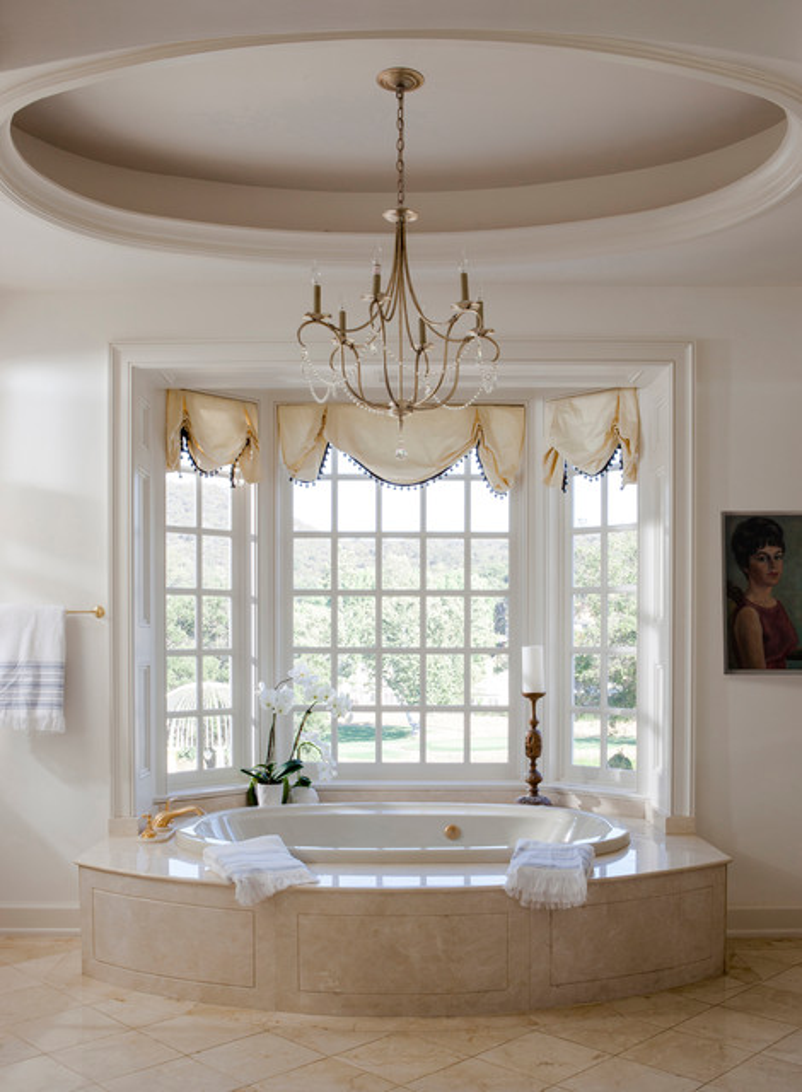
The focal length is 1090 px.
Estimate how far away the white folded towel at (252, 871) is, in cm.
360.4
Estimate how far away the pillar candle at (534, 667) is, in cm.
478.5
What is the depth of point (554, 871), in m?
3.539
